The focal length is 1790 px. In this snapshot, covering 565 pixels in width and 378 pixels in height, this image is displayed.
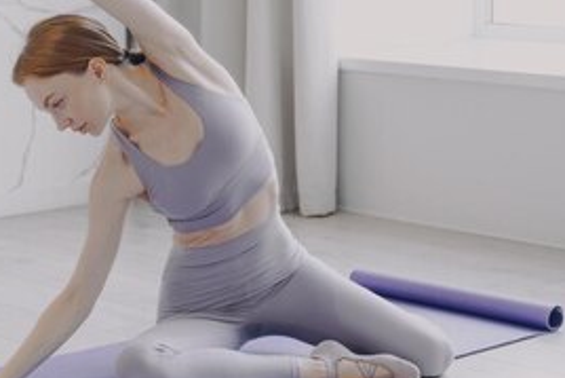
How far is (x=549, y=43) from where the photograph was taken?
16.9 ft

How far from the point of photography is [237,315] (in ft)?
10.7

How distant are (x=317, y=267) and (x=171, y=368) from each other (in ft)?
1.20

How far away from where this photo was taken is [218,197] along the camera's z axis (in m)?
3.19

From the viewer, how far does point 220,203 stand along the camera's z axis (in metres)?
3.20

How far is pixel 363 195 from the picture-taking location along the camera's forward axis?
4.96 m

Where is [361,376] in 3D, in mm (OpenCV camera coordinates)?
(143, 340, 3245)

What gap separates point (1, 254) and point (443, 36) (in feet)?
5.11

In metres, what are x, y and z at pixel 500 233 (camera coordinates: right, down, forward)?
(0.56, 0.11, 4.60)

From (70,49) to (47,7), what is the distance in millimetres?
2093

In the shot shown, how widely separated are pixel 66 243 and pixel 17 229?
0.82ft

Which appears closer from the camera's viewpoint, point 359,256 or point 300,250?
point 300,250

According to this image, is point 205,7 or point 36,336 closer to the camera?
point 36,336

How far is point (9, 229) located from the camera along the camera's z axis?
4828 mm

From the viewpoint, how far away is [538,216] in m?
4.49

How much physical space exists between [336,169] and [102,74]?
79.0 inches

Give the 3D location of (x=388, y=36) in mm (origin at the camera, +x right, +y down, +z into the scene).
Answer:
(306, -436, 5131)

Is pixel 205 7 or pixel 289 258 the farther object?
pixel 205 7

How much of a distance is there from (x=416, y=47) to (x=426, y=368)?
76.9 inches

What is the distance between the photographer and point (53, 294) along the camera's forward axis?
4067mm

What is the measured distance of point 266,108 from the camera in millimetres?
4915
